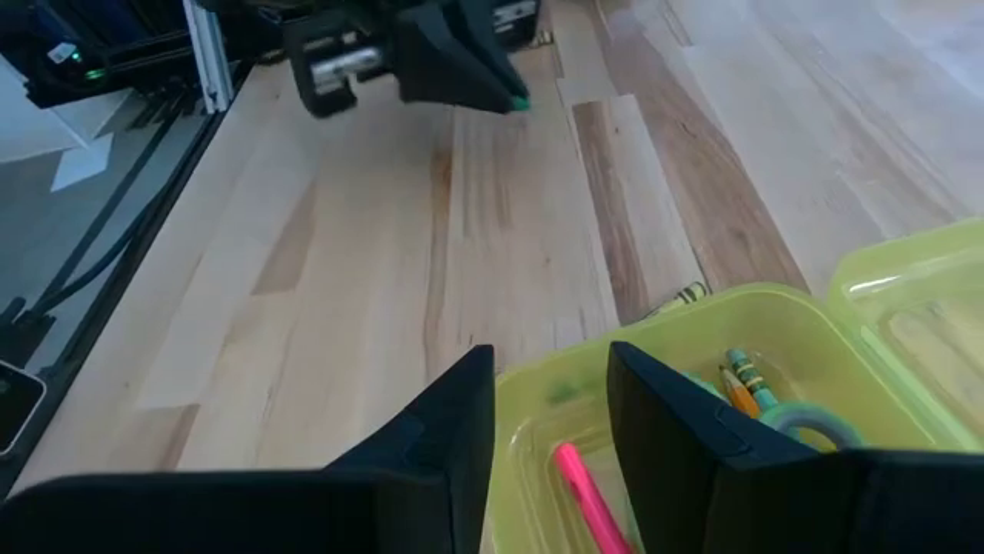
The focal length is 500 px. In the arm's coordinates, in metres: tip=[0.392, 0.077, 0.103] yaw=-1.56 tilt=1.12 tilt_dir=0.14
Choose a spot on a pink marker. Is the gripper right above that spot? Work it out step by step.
Pink marker: at (592, 497)
Where the gripper would land: (597, 507)
Error right in the image: about -0.001 m
Error up in the image: about 0.004 m
Image right, in the arm's axes = (cos(yaw), sin(yaw)) = (cos(-1.56), sin(-1.56)) = (0.011, -1.000)
Image up, in the arm's axes = (-sin(yaw), cos(yaw)) = (1.000, 0.011)
Move = error right * image right + error up * image up = -0.001 * (0.011, -1.000) + 0.004 * (1.000, 0.011) = (0.004, 0.001) m
Target = tip + move = (0.392, 0.077) + (0.004, 0.001) = (0.396, 0.078) m
Length of the move = sqrt(0.004^2 + 0.001^2) = 0.004 m
Lined up (within 0.02 m)? 0.004 < 0.02, so yes
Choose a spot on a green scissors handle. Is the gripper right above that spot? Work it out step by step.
Green scissors handle: at (794, 419)
Where the gripper would land: (597, 507)
Error right in the image: about 0.073 m
Error up in the image: about 0.022 m
Image right, in the arm's axes = (cos(yaw), sin(yaw)) = (cos(-1.56), sin(-1.56)) = (0.011, -1.000)
Image up, in the arm's axes = (-sin(yaw), cos(yaw)) = (1.000, 0.011)
Move = error right * image right + error up * image up = 0.073 * (0.011, -1.000) + 0.022 * (1.000, 0.011) = (0.023, -0.073) m
Target = tip + move = (0.392, 0.077) + (0.023, -0.073) = (0.415, 0.004) m
Length of the move = sqrt(0.023^2 + (-0.073)^2) = 0.077 m
Lined up (within 0.02 m)? 0.077 >= 0.02, so no
